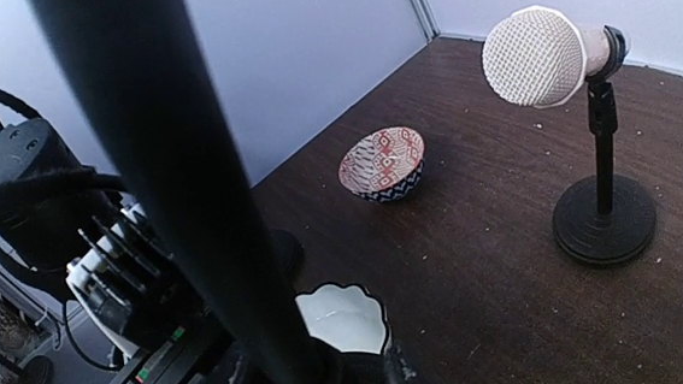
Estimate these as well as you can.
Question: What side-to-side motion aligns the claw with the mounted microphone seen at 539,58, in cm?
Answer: 9.4 to the right

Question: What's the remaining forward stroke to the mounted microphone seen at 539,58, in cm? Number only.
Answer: 9.3

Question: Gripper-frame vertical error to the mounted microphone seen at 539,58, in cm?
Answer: 5.7 up

